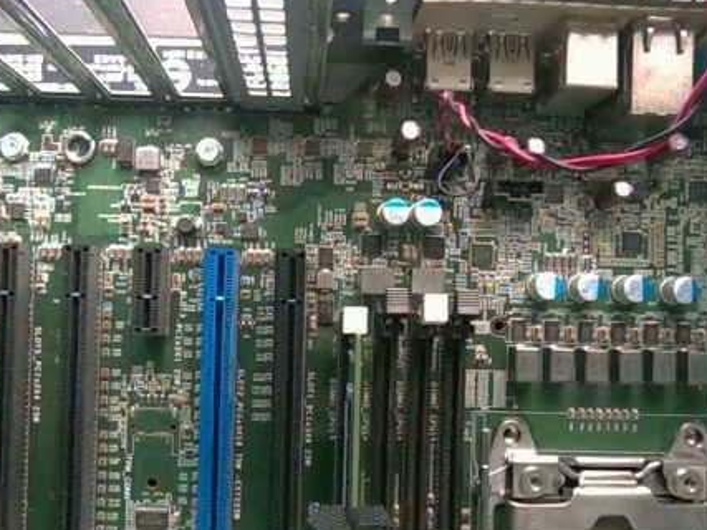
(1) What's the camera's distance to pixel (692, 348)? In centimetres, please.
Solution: I'd estimate 20.4 cm.
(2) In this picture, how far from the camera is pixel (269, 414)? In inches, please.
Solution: About 7.6 in.
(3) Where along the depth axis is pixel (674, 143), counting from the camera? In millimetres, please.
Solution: Its depth is about 195 mm.
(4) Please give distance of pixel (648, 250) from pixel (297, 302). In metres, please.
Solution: It comes to 0.109 m.
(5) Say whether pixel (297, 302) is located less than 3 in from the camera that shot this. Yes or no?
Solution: No
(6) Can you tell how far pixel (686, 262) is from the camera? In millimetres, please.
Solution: Around 206 mm.
